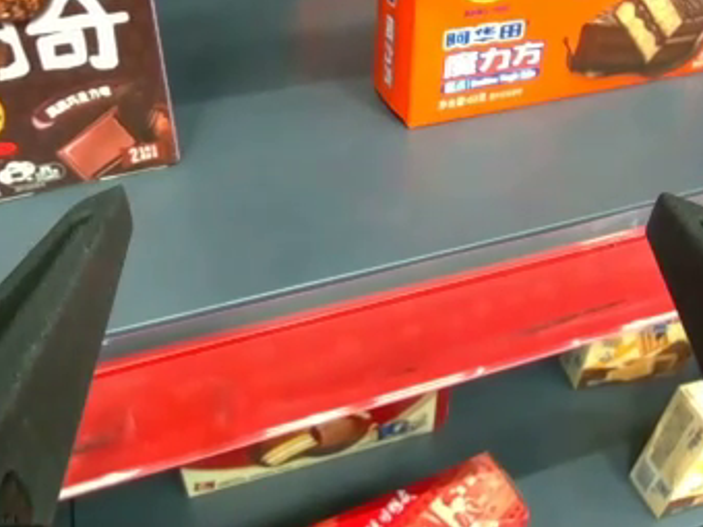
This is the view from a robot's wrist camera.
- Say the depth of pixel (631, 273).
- 0.265 m
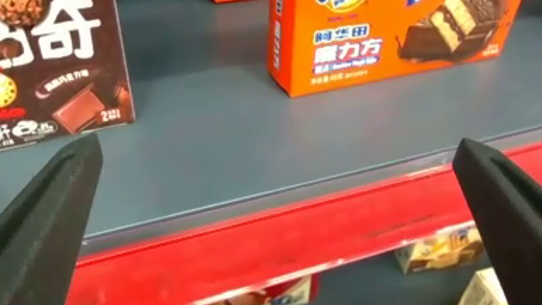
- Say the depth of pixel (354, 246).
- 0.256 m
